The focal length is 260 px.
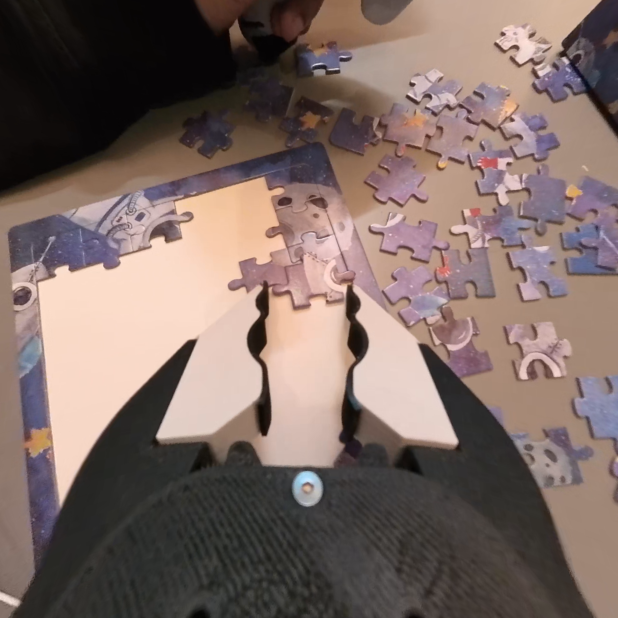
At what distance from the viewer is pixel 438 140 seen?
0.177 metres

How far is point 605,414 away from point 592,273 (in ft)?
0.264

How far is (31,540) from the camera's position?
0.438 feet

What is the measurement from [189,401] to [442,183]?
0.192m

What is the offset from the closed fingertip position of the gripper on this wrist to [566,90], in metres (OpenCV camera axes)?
(0.183, -0.141, 0.032)

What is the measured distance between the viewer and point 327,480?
51 mm

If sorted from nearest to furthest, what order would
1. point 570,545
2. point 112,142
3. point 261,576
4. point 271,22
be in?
point 261,576 → point 570,545 → point 271,22 → point 112,142

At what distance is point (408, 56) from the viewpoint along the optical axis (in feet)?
0.635

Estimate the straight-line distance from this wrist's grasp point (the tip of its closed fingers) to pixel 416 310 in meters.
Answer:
0.065

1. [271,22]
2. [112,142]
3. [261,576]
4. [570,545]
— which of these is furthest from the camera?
[112,142]

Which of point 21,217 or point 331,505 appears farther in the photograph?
point 21,217

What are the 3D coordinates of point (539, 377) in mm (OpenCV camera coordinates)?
(130, 38, 146)

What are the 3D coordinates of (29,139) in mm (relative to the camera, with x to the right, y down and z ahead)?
(-174, -105, 161)

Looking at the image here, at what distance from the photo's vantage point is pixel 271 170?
17.6 centimetres

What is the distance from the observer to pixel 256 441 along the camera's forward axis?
5.54 inches

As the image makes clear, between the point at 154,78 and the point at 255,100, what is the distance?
6.3 cm

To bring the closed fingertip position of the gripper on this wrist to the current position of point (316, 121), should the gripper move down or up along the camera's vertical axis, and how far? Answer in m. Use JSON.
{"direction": "up", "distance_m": 0.118}

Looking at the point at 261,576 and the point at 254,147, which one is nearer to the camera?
the point at 261,576

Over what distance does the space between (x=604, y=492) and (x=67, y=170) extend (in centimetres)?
37.3

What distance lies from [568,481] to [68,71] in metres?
0.347

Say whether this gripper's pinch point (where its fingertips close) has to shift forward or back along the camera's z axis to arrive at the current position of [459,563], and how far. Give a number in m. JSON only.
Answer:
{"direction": "back", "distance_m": 0.111}

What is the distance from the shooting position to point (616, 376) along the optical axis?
0.143m

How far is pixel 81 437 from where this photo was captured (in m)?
0.143

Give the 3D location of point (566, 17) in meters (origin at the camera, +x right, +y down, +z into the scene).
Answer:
(0.195, -0.221, 0.196)

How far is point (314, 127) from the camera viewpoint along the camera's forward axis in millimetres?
182

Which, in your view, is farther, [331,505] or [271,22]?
[271,22]

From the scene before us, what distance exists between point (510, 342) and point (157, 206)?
23.3 centimetres
